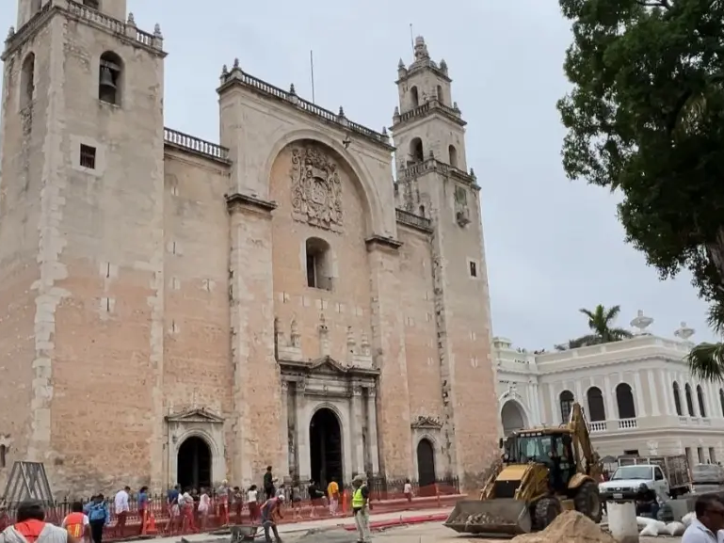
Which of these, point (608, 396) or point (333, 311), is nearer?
point (333, 311)

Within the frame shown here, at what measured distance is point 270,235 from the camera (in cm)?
2340

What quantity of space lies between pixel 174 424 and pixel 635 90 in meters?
14.3

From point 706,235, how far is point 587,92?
2.91 m

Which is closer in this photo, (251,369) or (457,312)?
(251,369)

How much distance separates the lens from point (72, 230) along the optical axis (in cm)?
1826

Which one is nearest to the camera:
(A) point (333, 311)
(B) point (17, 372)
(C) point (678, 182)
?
(C) point (678, 182)

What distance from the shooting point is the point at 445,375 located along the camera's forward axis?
29.3 metres

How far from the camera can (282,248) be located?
79.3 ft

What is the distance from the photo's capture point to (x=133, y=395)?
18.5 metres

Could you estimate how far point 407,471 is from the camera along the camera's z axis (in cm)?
2573

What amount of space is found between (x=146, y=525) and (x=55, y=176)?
8698mm

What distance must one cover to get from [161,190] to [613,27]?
44.1ft

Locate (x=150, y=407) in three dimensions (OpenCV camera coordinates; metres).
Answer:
(-5.40, 3.46, 18.79)

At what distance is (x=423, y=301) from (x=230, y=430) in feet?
36.8

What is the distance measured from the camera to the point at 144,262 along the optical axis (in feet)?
64.4

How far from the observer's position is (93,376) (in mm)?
17837

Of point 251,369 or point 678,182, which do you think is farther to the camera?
point 251,369

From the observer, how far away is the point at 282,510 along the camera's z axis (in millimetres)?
20050

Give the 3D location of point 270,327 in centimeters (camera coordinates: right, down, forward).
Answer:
(-275, 167, 2234)

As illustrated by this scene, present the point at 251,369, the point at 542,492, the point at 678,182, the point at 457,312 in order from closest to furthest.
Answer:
the point at 678,182 → the point at 542,492 → the point at 251,369 → the point at 457,312

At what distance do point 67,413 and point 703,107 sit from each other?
14496 mm

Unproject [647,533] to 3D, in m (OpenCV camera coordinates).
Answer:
(5.12, 4.71, 13.66)
